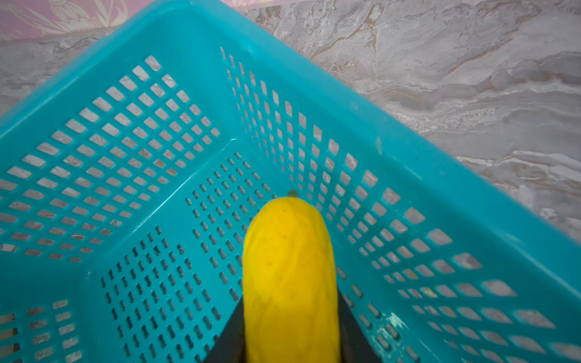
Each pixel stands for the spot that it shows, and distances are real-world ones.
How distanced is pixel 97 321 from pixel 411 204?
25.0 cm

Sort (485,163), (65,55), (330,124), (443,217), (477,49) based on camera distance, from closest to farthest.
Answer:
(443,217)
(330,124)
(485,163)
(477,49)
(65,55)

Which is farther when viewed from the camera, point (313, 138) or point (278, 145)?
point (278, 145)

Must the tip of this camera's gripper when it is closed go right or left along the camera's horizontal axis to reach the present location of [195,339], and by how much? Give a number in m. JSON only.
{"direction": "left", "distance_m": 0.073}

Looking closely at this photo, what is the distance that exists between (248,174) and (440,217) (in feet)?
0.509

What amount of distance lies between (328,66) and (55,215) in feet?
0.892

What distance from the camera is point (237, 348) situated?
0.066 meters

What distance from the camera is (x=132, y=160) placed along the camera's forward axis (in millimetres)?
172

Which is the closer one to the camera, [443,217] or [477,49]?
[443,217]

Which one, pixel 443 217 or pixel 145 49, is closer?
pixel 443 217

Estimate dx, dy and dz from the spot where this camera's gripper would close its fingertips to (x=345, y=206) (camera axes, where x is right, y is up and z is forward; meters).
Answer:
(0.032, 0.035, 0.028)

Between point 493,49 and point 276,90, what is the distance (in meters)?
0.238

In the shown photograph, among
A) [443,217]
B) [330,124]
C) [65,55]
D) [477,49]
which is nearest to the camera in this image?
[443,217]

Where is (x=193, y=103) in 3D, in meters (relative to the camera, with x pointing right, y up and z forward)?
(-0.085, 0.062, 0.178)

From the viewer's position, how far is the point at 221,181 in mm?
198

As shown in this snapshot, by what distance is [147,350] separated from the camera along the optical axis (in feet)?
0.516

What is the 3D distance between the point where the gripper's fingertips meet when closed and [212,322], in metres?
0.101

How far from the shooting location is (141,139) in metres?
0.164

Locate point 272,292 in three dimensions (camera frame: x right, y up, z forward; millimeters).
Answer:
(-6, -35, 68)

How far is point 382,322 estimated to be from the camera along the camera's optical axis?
0.141m

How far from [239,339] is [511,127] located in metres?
0.245

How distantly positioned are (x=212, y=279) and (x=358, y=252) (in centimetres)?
11.8

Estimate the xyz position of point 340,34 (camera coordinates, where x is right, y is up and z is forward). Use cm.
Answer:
(6.0, 16.1, 24.3)

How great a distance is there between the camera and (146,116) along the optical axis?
0.160 meters

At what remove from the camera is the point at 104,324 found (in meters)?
0.169

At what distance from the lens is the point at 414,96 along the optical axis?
0.196m

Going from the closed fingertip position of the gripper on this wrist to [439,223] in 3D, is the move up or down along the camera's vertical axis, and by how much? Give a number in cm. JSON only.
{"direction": "up", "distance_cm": 3.5}
